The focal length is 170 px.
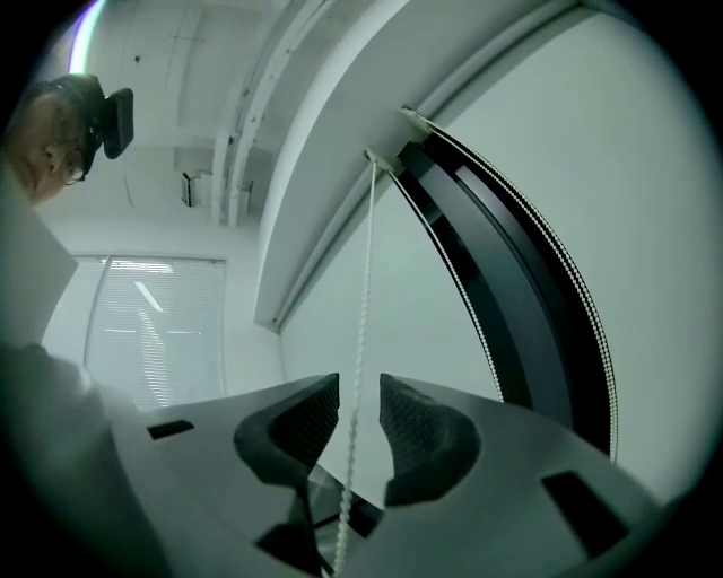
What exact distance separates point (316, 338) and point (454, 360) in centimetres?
55.6

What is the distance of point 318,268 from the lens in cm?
70.2

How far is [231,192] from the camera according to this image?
1.13 meters

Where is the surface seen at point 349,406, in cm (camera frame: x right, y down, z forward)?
(-3.4, 37.3, 48.8)

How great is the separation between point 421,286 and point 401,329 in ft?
0.33

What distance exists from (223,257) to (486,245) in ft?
5.78

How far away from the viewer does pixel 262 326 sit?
3.952 feet

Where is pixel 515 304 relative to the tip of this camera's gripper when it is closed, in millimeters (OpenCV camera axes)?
(249, -33, 104)

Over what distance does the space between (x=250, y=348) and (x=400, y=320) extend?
121.1 cm

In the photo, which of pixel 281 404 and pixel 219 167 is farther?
pixel 219 167

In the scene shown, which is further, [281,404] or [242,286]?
[242,286]

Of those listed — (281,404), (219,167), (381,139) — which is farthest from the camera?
(219,167)

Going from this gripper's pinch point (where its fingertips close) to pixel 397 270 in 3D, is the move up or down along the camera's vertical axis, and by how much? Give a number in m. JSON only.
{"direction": "up", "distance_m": 0.100}

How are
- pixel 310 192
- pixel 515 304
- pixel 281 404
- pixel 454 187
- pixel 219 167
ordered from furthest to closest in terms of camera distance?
pixel 219 167 → pixel 310 192 → pixel 454 187 → pixel 515 304 → pixel 281 404

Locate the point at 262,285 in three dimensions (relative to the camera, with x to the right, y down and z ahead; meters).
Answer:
(-0.494, -0.033, 0.794)

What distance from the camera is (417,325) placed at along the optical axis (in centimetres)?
32.1

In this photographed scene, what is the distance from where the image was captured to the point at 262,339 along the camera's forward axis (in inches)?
45.77

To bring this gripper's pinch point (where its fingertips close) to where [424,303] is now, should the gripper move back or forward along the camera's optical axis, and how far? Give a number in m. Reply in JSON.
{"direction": "forward", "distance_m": 0.204}

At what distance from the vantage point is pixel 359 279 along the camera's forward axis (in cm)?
47.6

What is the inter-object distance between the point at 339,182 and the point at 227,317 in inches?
49.67

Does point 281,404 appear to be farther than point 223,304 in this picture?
No

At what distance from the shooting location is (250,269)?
1350 millimetres

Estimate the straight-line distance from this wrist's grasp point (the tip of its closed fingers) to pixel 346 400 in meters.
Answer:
0.50

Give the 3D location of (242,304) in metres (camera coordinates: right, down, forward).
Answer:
(-0.936, 0.101, 1.195)

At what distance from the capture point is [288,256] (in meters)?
0.67

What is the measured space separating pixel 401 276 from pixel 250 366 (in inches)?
48.91

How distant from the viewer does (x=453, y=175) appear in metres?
0.31
